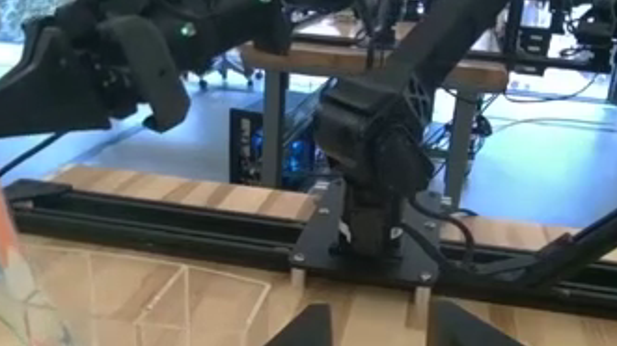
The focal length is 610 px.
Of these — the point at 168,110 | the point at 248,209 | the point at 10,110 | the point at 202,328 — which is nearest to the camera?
the point at 168,110

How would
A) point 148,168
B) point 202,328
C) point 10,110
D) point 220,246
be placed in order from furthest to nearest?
point 148,168 > point 220,246 > point 202,328 > point 10,110

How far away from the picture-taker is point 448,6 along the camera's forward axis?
0.505 metres

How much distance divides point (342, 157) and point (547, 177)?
9.042 ft

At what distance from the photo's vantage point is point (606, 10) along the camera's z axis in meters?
1.615

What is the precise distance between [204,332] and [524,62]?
5.723ft

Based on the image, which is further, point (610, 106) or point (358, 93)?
point (610, 106)

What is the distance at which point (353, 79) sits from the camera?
1.613 ft

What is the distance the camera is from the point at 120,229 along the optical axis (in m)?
0.570

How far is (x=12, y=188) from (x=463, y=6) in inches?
18.72

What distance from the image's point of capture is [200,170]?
2.945 metres

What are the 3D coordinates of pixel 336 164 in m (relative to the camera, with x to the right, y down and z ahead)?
(0.023, -0.006, 0.501)

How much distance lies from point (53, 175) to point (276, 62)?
3.774 ft

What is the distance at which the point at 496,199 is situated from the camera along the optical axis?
267.9 cm

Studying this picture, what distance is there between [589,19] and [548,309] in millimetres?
1424

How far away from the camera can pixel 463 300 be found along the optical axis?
0.504 m

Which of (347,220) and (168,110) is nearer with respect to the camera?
(168,110)

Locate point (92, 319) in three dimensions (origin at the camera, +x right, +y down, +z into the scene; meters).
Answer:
(-0.162, 0.110, 0.451)

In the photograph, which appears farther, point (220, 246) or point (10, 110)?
point (220, 246)

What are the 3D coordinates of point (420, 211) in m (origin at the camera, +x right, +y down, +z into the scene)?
(0.105, 0.036, 0.560)

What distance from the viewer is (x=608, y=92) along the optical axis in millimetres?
3708

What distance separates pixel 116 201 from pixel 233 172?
1.830 metres

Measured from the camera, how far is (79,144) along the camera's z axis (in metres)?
3.280
